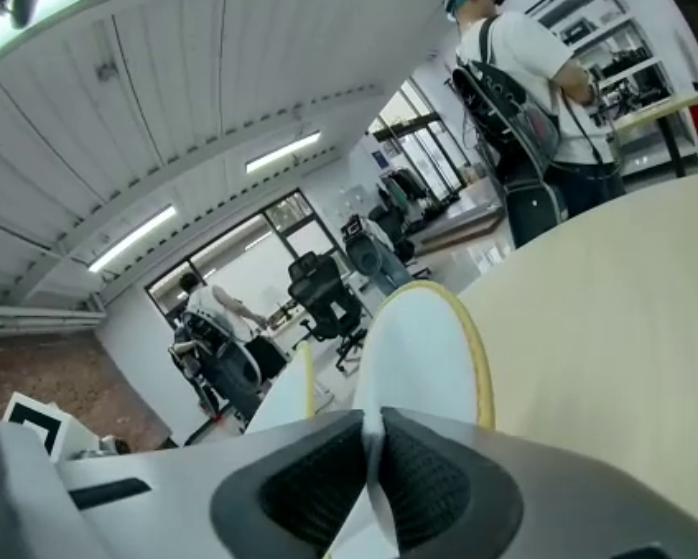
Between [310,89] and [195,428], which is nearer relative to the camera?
[310,89]

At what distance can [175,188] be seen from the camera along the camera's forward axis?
9.359ft

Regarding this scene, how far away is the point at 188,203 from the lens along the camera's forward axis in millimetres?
3403

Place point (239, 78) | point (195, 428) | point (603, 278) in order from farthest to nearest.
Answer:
1. point (195, 428)
2. point (239, 78)
3. point (603, 278)

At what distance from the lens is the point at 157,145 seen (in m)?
1.993

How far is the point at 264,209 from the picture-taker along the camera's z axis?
4.534m

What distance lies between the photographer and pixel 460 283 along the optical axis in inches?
98.64

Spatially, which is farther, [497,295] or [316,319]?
[316,319]

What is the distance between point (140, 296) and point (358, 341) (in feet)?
12.307

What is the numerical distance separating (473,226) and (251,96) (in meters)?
3.447

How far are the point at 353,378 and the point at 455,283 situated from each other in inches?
58.68

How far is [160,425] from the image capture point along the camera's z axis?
10.583 feet

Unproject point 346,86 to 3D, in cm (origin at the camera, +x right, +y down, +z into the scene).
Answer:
(-8.8, -288.4, 319.5)

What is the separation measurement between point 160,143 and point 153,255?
240.2 cm

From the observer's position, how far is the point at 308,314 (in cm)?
239.3

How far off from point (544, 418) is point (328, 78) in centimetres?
384.6

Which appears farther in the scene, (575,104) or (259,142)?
(259,142)

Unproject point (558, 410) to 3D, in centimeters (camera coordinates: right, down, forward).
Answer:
(23.0, 14.6, 20.0)

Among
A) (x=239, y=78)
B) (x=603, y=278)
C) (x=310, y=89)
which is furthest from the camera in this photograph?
(x=310, y=89)

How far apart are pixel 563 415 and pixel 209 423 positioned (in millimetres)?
5006

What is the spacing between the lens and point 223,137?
2618mm

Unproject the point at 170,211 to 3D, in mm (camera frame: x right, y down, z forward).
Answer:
(-2082, -792, 2554)

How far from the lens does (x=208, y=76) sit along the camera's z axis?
1.695 metres
